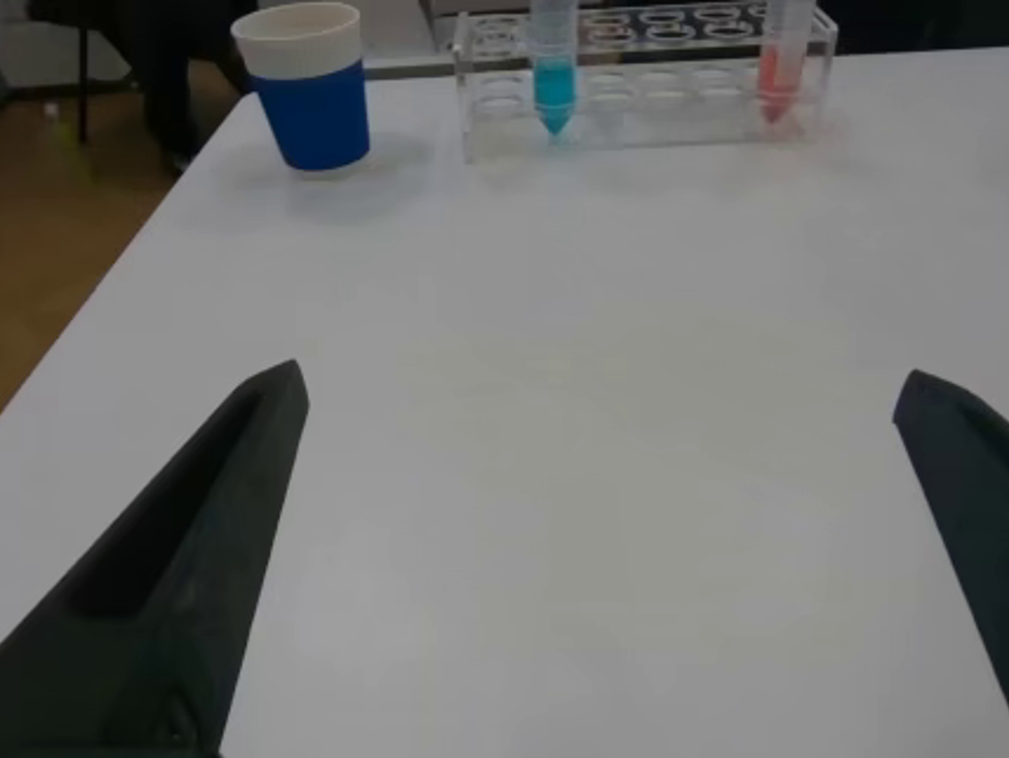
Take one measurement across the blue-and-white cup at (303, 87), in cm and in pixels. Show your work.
Actual size ≈ 6.4 cm
Edges: (257, 93), (362, 81)
Apparent size = sqrt((362 - 257)^2 + (93 - 81)^2) = 106 px
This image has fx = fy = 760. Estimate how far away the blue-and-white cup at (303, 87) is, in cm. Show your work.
Depth = focal length * actual size / apparent size = 760 * 6.4 / 106 = 45.9 cm
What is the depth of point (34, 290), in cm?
178.1
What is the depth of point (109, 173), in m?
2.241
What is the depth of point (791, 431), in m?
0.311
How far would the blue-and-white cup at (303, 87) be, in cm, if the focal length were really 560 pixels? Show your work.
Depth = focal length * actual size / apparent size = 560 * 6.4 / 106 = 33.8 cm
